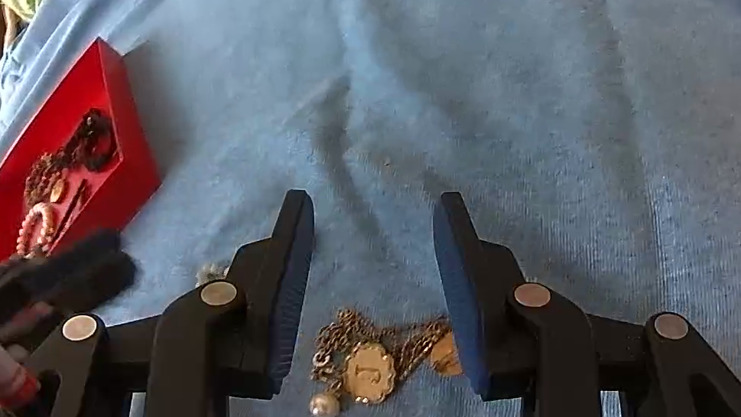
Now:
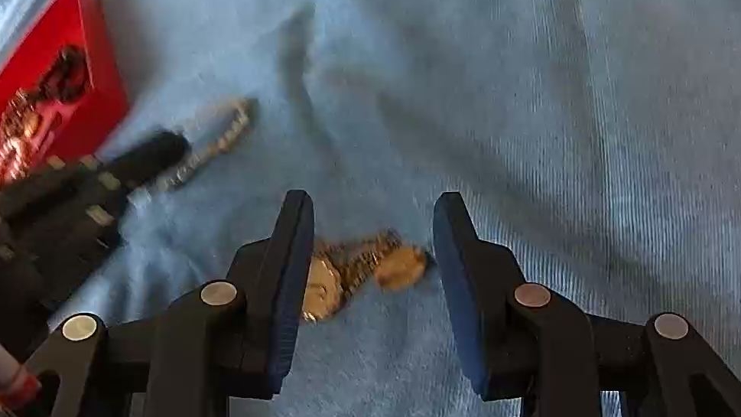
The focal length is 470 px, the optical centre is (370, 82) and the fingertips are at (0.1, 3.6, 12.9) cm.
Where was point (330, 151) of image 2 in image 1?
[377, 233]
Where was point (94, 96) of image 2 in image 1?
[122, 166]
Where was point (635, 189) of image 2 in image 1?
[688, 261]
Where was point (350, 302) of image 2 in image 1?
[404, 386]
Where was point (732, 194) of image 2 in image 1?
out of view
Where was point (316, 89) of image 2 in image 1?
[358, 169]
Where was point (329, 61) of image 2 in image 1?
[370, 138]
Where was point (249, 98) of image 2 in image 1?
[287, 176]
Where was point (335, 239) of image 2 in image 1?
[386, 323]
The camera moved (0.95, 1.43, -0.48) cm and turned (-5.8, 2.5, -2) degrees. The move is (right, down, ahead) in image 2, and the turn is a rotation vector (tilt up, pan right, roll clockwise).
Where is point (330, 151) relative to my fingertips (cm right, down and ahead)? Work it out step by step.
Match in image 1: (377, 233)
Lens distortion: too large to triangulate
Depth by eye ≈ 20.3 cm
Right of the camera = (x - centre x) · depth / focal length = (330 - 370) · 20.3 / 470 = -1.7 cm
Down from the camera = (y - centre y) · depth / focal length = (151 - 82) · 20.3 / 470 = 3.0 cm
Offset = (right, down, depth) - fingertips = (-1.7, 3.0, 20.3) - (0.1, 3.6, 12.9) = (-1.8, -0.6, 7.4) cm
Between the fingers? no
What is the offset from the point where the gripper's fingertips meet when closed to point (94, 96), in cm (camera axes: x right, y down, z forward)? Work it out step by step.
Match in image 1: (122, 166)
Lens distortion: too large to triangulate
Depth by eye ≈ 27.9 cm
Right of the camera ≈ -18.7 cm
Down from the camera ≈ 0.9 cm
Offset = (right, down, depth) - fingertips = (-18.7, 0.9, 27.9) - (0.1, 3.6, 12.9) = (-18.8, -2.7, 15.0) cm
Between the fingers? no
